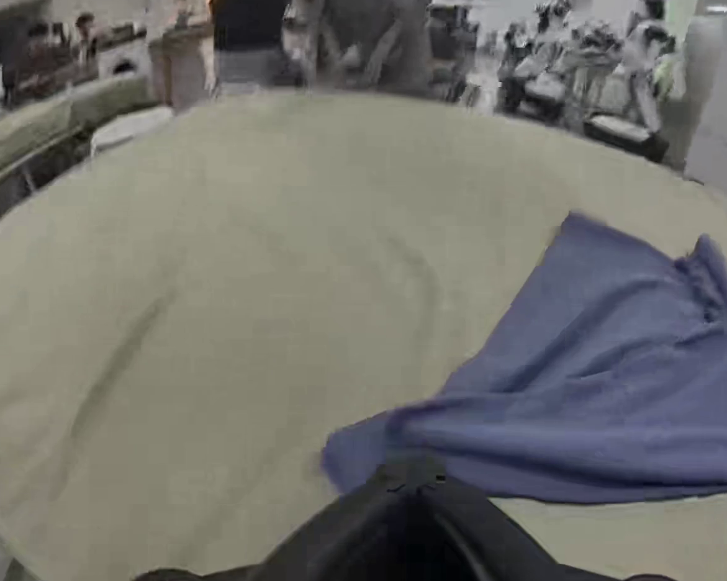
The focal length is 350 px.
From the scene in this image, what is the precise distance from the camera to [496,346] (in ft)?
0.82

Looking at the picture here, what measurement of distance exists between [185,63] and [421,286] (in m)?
2.48

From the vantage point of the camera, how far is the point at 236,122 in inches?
28.02

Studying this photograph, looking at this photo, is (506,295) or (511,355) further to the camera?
(506,295)

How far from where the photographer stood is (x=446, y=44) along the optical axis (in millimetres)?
1189

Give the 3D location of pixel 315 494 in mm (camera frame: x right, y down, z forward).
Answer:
(-29, 112, 174)

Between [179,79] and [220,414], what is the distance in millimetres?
2514

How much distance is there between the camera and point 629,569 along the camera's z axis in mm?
122

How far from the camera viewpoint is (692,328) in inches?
10.11

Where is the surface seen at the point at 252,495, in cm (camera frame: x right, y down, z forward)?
(-6.5, 11.3, 17.2)

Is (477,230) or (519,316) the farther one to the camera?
(477,230)

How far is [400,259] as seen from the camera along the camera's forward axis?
13.24 inches

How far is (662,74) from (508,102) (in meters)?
1.56

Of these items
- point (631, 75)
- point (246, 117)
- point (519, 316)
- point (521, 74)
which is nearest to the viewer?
point (519, 316)

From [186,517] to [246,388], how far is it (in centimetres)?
9.4

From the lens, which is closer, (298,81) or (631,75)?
(298,81)

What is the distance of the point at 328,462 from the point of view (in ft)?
0.62

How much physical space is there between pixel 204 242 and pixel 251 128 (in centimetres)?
42.6

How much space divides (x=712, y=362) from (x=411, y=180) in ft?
1.43

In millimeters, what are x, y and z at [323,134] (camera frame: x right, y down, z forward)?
(-82, -296, 632)

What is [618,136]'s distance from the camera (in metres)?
2.13

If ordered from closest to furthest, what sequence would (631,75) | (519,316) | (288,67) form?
(519,316) < (288,67) < (631,75)

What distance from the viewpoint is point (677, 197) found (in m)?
0.58
